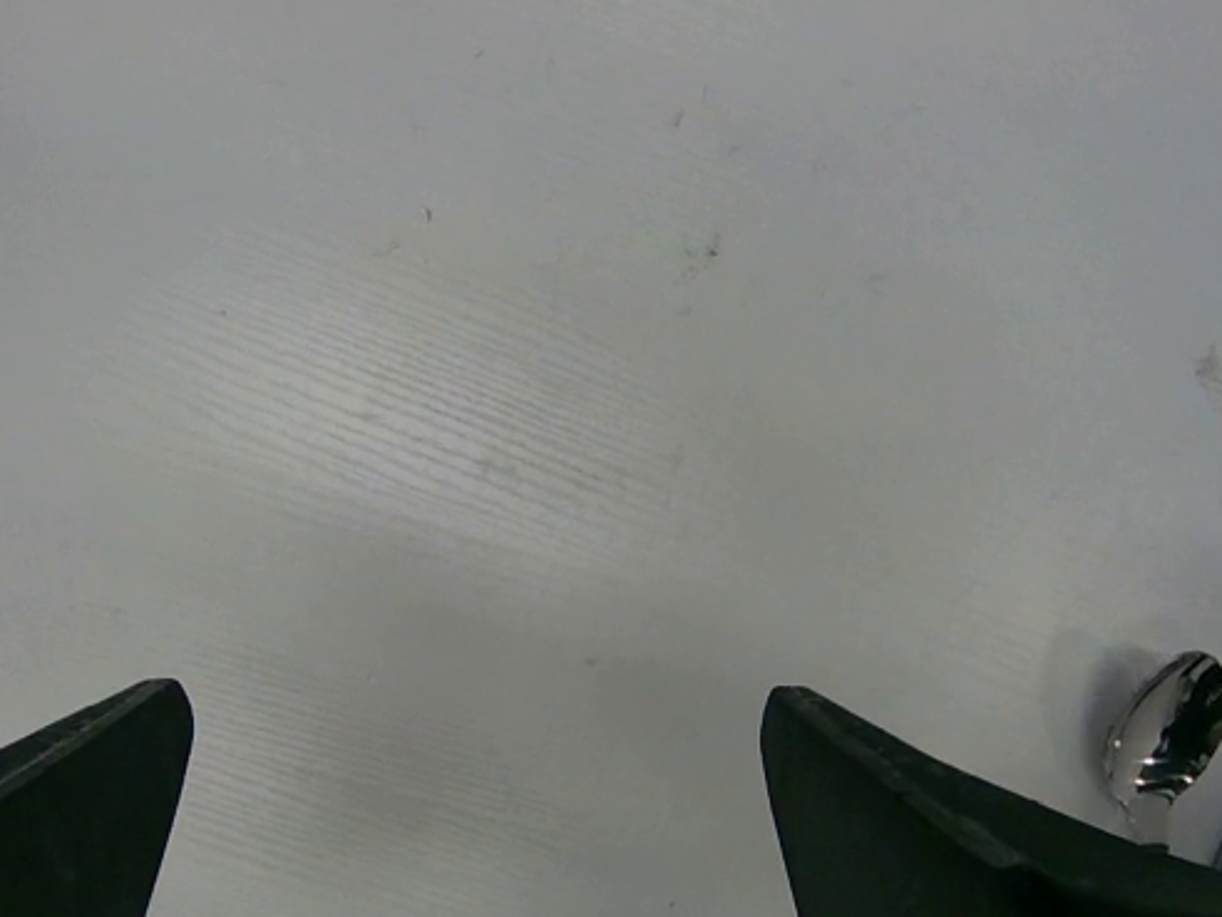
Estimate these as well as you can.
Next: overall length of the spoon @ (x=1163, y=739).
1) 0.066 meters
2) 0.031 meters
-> 1) 0.066 meters
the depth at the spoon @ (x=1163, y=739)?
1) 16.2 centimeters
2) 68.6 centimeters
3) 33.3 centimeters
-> 3) 33.3 centimeters
